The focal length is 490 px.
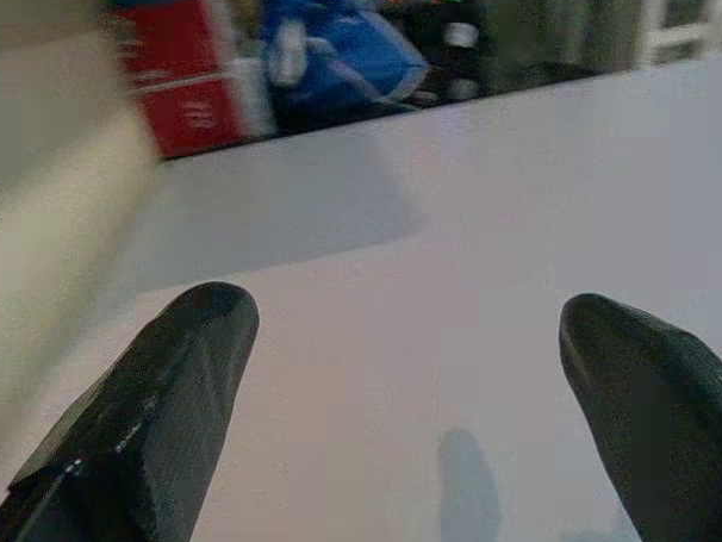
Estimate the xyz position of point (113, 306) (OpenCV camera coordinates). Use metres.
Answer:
(-0.192, 0.028, 0.379)

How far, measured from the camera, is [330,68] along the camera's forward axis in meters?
0.78

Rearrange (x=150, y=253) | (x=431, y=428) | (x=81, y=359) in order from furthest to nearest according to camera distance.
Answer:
1. (x=150, y=253)
2. (x=81, y=359)
3. (x=431, y=428)

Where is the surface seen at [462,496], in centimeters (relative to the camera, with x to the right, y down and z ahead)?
(4.3, 9.5, 20.3)

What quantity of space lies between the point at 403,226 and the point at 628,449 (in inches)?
13.83

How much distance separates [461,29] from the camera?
3.121ft

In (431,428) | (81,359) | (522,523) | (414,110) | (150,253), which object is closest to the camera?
(522,523)

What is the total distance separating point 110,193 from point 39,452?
57.5cm

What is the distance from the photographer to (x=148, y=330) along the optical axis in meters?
0.08

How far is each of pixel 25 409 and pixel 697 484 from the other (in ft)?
1.12

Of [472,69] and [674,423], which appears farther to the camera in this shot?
[472,69]

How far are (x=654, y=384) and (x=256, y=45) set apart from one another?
2.647 ft

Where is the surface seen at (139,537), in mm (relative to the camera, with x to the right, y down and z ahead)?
(-28, 34, 62)

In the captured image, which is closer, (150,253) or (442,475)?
(442,475)

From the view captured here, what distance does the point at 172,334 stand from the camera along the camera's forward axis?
0.08 meters

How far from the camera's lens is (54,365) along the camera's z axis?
32.6cm

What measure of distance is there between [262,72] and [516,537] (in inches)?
28.87

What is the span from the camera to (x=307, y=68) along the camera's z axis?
76.9 centimetres

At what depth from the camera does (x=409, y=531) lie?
19.3cm

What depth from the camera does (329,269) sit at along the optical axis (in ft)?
1.24

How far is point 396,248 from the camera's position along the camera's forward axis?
391 mm

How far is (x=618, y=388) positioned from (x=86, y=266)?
1.652 ft

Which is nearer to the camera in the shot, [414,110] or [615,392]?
[615,392]
